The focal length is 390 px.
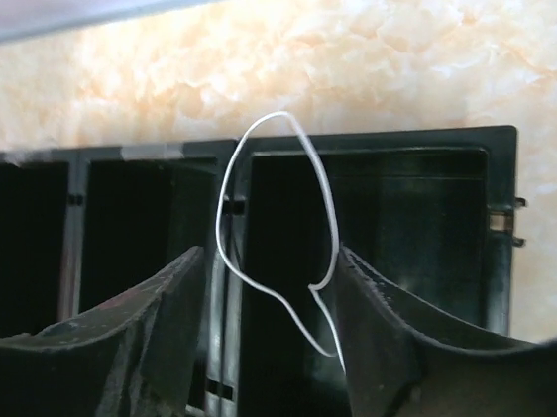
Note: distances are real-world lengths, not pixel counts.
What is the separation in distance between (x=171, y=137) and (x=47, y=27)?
23.6 centimetres

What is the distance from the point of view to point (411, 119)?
230 mm

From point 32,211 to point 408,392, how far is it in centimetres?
36.3

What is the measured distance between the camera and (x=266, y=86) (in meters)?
0.28

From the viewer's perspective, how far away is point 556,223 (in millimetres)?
195

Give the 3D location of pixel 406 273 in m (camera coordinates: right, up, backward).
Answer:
(0.074, -0.038, -0.224)

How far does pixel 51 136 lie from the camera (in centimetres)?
39.9

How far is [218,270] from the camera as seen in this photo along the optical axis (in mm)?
194

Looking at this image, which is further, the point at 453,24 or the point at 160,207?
the point at 160,207

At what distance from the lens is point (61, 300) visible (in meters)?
0.25

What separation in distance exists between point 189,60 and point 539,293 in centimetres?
28.9

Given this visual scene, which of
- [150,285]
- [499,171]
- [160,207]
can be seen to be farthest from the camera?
[160,207]

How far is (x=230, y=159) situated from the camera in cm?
19.4

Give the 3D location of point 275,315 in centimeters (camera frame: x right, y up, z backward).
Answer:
(-0.2, -5.9, -21.6)

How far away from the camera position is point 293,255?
0.765 ft

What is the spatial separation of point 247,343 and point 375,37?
0.650 feet

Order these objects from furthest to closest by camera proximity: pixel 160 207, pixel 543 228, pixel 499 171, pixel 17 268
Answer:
pixel 17 268 → pixel 160 207 → pixel 543 228 → pixel 499 171

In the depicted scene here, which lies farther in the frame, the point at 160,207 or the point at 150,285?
the point at 160,207

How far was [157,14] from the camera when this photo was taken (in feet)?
1.10

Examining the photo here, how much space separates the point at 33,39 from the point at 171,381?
469 mm

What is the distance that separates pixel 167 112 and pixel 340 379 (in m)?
0.24

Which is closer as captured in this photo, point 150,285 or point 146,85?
point 150,285

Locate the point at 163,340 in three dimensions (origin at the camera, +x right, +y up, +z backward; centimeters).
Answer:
(-2.7, -3.1, -9.1)
